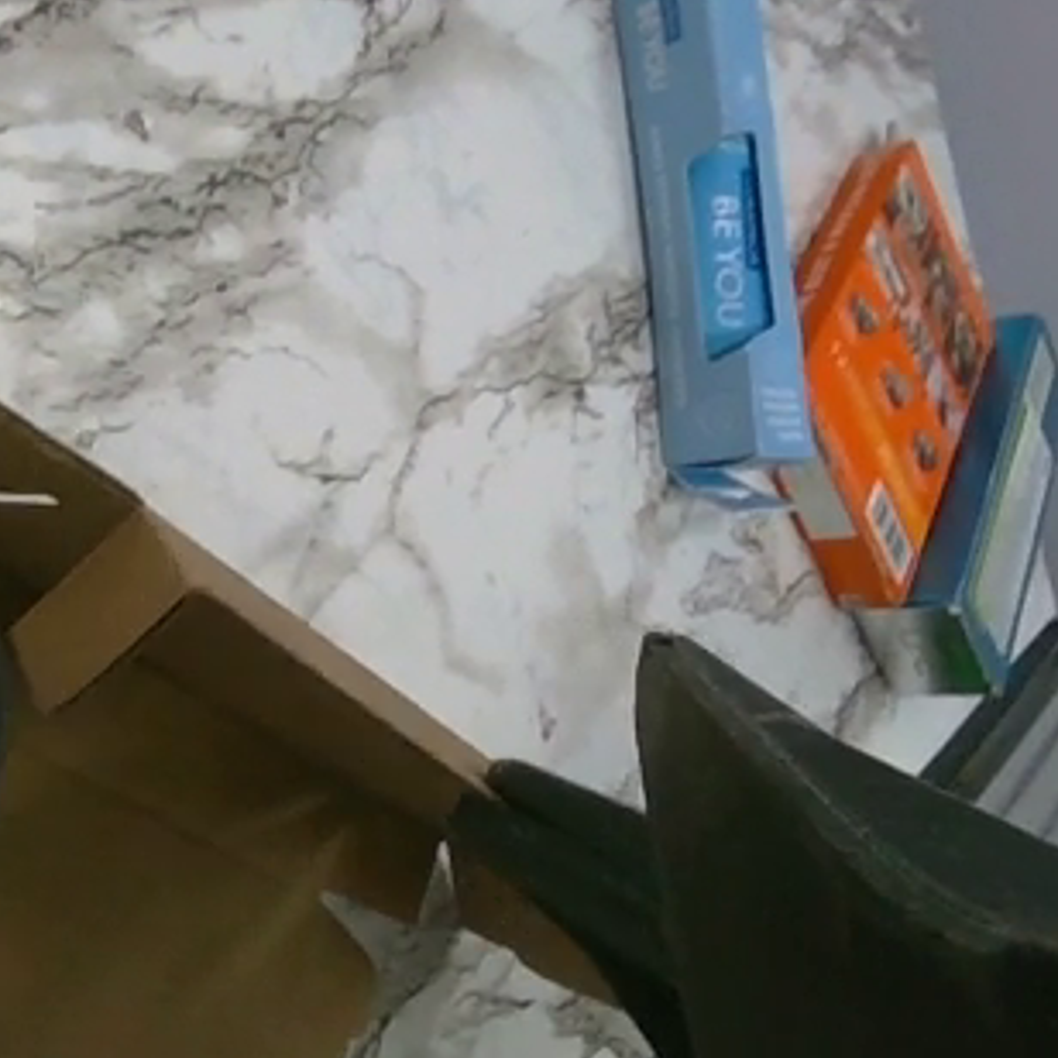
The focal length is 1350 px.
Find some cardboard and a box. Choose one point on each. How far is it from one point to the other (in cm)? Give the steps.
Cardboard: pixel (163, 991), depth ≈ 25.7 cm
Box: pixel (688, 12), depth ≈ 41.1 cm
Offset in the image plane ≈ 28.0 cm
Depth offset = 41.1 - 25.7 = 15.4 cm
Distance = √(offset in the image plane² + depth offset²) = √(28.0² + 15.4²) = 32.0 cm
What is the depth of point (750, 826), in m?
0.107
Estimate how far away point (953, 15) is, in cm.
65.5
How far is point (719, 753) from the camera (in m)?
0.117
